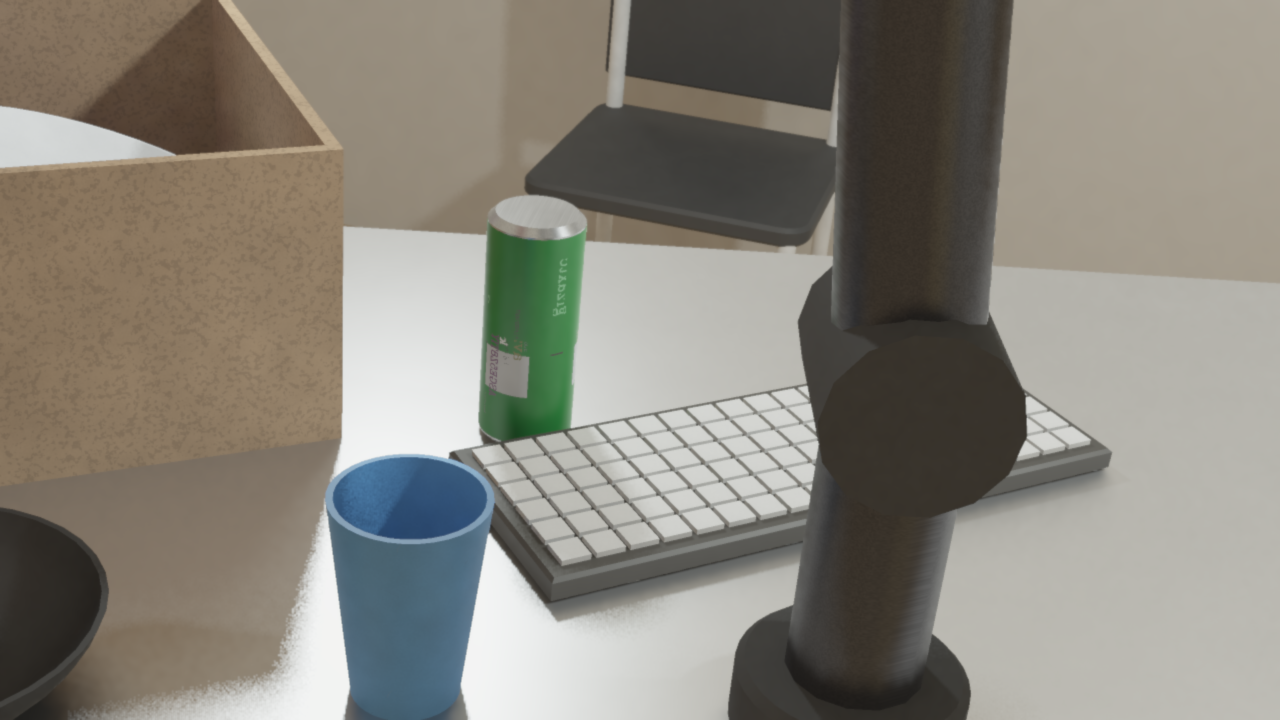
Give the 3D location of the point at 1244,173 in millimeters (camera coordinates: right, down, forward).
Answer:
(1042, -321, 2858)

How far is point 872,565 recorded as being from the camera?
0.66 metres

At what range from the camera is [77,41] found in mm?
1050

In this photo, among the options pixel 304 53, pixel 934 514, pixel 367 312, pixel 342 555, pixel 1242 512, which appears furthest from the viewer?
pixel 304 53

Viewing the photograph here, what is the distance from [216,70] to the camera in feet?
3.57

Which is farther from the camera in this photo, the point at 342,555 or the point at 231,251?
the point at 231,251

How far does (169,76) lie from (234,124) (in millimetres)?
69

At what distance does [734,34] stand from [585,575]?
200.0 centimetres

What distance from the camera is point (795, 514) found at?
0.86m

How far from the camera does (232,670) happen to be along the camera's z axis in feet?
2.41

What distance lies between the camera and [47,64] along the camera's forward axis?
1049mm

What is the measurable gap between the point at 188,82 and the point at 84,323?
0.31 metres

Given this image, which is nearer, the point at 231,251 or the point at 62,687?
the point at 62,687

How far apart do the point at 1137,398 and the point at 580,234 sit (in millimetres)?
395

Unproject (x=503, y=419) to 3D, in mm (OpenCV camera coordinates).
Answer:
(-75, 33, 915)

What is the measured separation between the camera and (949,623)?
0.81 metres

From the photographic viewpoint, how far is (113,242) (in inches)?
32.06
